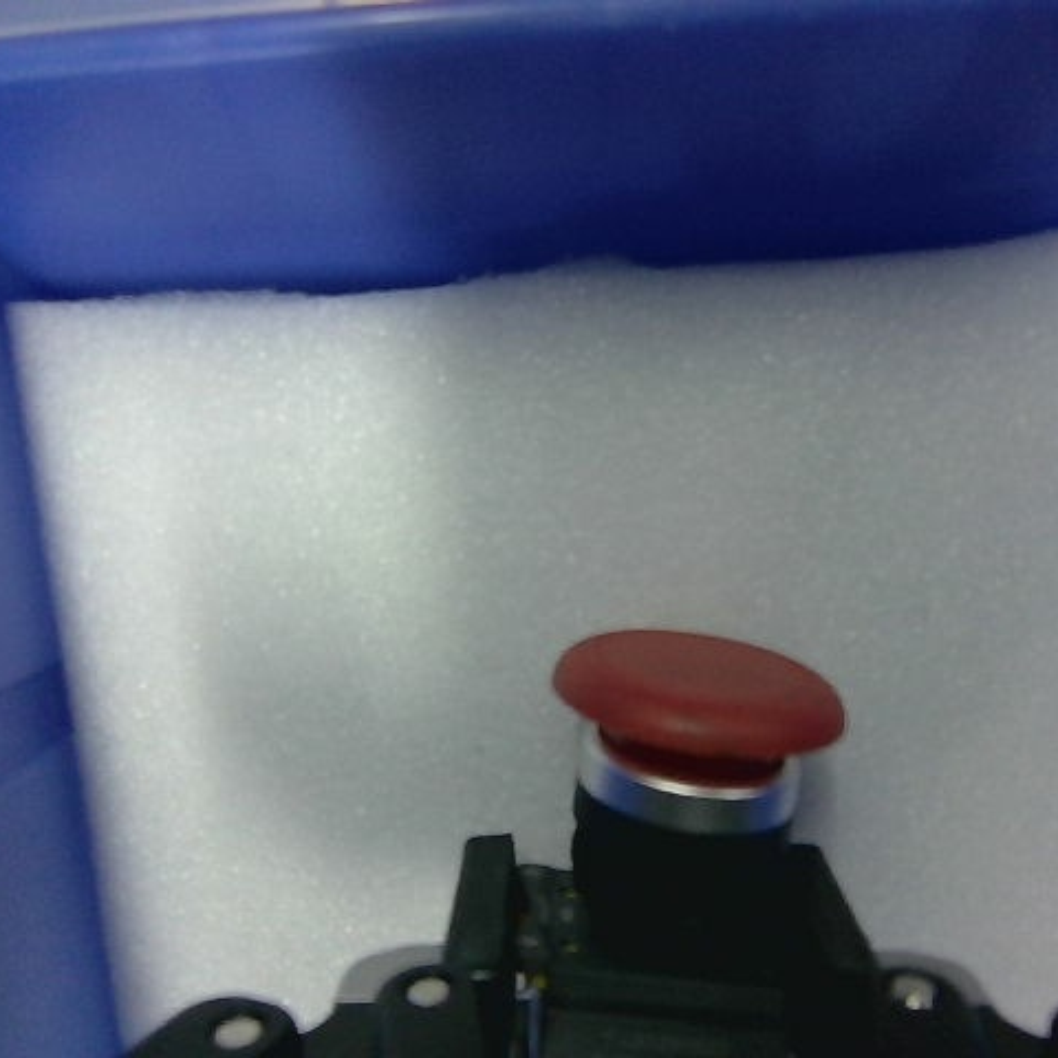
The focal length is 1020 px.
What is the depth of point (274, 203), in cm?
13.3
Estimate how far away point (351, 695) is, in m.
0.154
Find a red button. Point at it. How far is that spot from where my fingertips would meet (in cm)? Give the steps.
Where the fingertips would meet: at (658, 899), depth ≈ 16.0 cm
Red button: at (673, 693), depth ≈ 12.8 cm
Ahead = object depth - fingertip depth = 12.8 - 16.0 = -3.2 cm
Right of the fingertips ≈ -0.1 cm
Down from the fingertips ≈ -3.7 cm
Straight-line distance = sqrt(ahead^2 + right^2 + down^2) = sqrt((-3.2)^2 + (-0.1)^2 + (-3.7)^2) = 4.9 cm
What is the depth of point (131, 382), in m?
0.147
